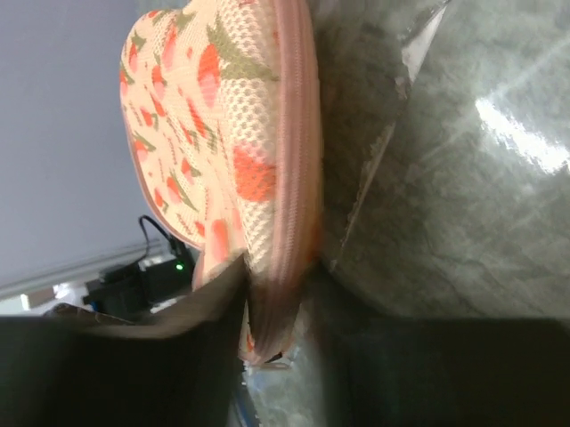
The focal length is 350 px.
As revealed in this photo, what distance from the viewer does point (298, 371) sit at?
0.25m

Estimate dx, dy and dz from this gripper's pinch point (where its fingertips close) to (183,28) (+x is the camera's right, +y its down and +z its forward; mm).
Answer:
(-48, -108, 19)

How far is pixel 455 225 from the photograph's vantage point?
10.9cm

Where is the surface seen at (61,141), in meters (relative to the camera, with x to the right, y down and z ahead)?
(-0.409, -0.124, 0.616)

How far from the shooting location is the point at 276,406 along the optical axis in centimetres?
32.7

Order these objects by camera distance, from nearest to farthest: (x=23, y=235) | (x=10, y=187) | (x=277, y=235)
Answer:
1. (x=277, y=235)
2. (x=10, y=187)
3. (x=23, y=235)

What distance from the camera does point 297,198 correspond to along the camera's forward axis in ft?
0.35

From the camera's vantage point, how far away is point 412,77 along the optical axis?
4.32 inches

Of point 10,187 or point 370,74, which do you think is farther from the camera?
point 10,187

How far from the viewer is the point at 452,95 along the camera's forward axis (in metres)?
0.10

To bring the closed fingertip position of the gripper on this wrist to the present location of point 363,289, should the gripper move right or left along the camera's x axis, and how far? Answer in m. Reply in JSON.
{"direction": "right", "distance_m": 0.038}

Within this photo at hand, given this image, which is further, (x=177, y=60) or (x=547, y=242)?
(x=177, y=60)

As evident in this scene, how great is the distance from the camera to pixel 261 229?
10.8 cm

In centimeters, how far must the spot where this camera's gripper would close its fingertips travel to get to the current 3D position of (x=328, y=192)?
4.0

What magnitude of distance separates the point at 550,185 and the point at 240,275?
0.09 metres

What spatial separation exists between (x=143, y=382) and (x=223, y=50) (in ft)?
0.33

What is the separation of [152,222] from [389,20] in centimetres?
77.1

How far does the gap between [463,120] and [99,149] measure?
2.305 ft

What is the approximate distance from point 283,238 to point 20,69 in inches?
24.07

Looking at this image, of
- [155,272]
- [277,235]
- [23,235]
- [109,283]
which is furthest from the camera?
[23,235]

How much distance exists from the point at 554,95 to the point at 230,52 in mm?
87

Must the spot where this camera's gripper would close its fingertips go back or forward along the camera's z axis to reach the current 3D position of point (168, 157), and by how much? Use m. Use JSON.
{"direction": "forward", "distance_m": 0.089}

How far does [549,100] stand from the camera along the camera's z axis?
0.08 m

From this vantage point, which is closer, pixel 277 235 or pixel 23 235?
pixel 277 235

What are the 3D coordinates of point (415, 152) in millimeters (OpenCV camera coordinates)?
(41, -20, 116)

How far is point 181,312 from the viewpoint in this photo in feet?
0.26

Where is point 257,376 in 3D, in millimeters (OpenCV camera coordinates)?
(-36, 173, 364)
